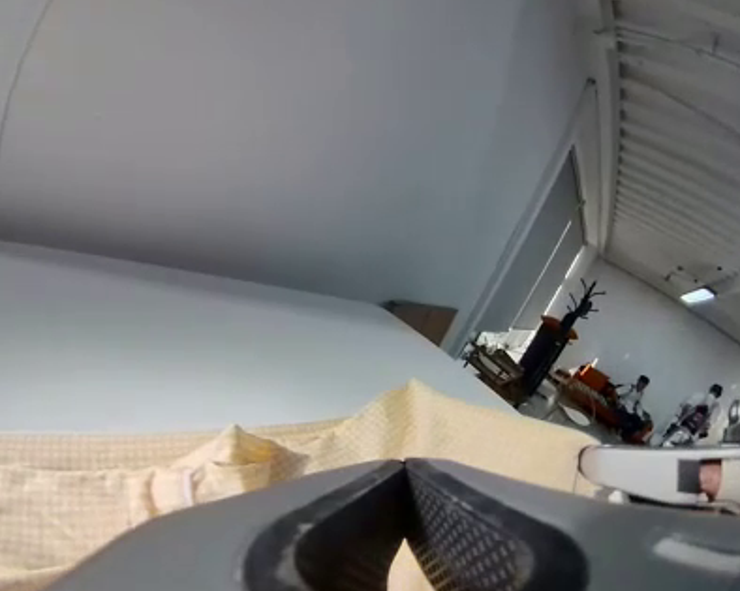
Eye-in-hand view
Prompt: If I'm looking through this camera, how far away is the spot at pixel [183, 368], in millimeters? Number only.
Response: 271

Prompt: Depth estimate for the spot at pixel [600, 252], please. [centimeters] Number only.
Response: 412.0

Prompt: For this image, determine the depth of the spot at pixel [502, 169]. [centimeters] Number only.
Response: 113.3

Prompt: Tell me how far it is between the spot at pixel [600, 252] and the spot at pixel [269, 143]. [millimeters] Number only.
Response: 5606

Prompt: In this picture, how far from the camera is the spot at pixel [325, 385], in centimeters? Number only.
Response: 34.8

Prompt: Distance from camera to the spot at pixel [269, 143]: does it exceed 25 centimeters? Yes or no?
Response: Yes

